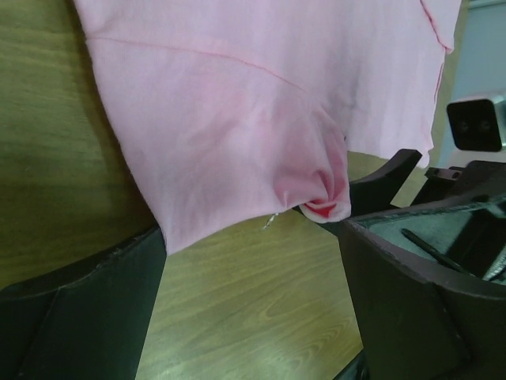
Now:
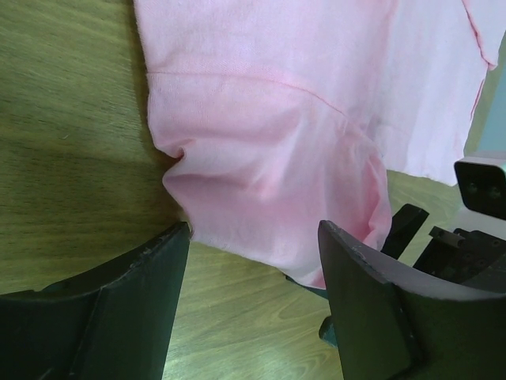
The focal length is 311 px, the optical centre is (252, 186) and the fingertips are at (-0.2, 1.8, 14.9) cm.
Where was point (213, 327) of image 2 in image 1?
[201, 334]
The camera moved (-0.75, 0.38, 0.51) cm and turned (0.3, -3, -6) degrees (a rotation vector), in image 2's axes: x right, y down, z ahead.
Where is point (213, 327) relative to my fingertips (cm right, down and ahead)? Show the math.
In image 1: (201, 334)
Lens distortion: small
Without the rotation = (201, 334) rotated by (-0.3, 3, 6) degrees = (202, 329)
Shift in x = 202 − 213 = -11 px
Pixels from centre = 202 − 252 = -50 px
Depth = (focal length × move right − pixels from centre × move ahead) / shift = (311 × (-0.75) − (-50) × 0.51) / (-11) = (-233.25 − (-25.5)) / (-11) = -207.75 / (-11) = 18.9 cm
Right of the camera = (x − centre x) × depth / focal length = (213 − 252) × 18.9 / 311 = -2.4 cm
Down from the camera = (y − centre y) × depth / focal length = (327 − 186) × 18.9 / 311 = 8.6 cm
From the fingertips = (right, down, depth) − fingertips = (-2.4, 8.6, 18.9) − (-0.2, 1.8, 14.9) = (-2.2, 6.8, 4.0) cm
Between the fingers? no
